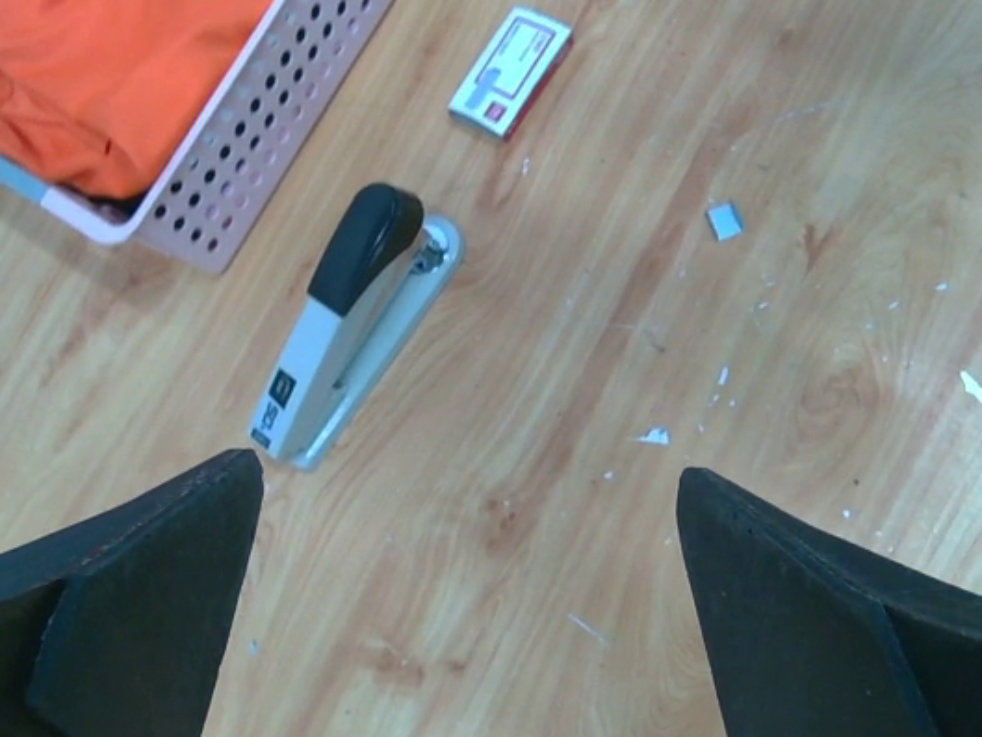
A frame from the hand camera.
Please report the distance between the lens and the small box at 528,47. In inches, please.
15.3
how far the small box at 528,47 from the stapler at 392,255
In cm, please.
14.6
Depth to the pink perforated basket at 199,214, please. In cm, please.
38.7
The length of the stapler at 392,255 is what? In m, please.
0.143
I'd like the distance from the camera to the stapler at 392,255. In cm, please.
34.1
